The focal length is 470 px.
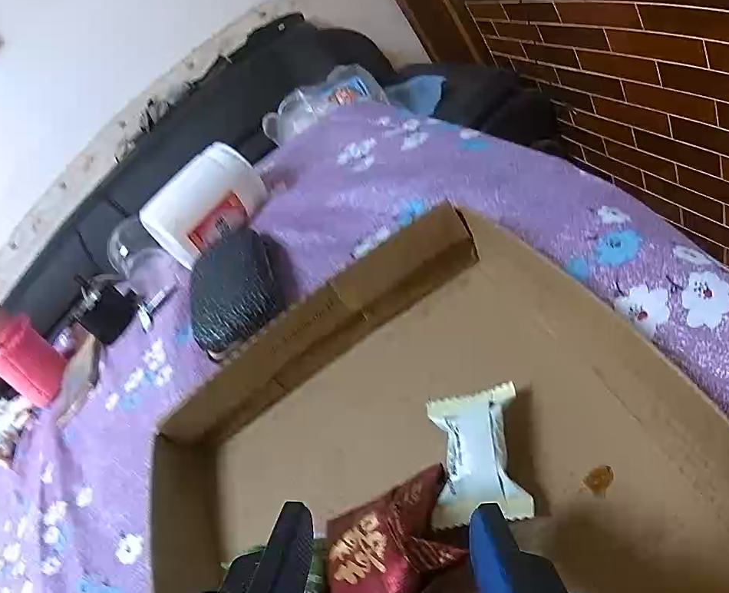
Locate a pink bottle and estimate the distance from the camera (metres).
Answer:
[14, 354], 0.471 metres

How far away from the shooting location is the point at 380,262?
0.235m

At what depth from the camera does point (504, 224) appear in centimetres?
24.1

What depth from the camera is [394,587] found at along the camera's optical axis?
0.119m

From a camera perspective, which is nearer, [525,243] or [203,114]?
[525,243]

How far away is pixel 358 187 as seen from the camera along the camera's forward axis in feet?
1.207

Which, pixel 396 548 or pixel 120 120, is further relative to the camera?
pixel 120 120

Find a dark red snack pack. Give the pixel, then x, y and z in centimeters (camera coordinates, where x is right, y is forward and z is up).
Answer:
[380, 567], at (0.4, 12.5, -8.1)

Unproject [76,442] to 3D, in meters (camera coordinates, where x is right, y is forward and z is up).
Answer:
(-0.285, 0.383, -0.127)

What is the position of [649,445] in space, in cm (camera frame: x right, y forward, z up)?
(9.9, 13.6, -4.7)

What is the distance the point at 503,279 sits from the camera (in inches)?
8.72

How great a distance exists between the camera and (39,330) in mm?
1326

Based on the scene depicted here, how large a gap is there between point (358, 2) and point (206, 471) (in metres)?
1.678

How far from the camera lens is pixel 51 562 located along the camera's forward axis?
273mm

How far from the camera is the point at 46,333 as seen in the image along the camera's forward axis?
1.338 meters

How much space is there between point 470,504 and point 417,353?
9.4 centimetres

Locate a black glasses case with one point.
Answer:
(235,293)

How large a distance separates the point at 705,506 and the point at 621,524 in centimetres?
3.0

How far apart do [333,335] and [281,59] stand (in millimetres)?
1326

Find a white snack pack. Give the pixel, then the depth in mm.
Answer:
[476, 452], 147 mm

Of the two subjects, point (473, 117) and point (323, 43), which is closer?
point (473, 117)
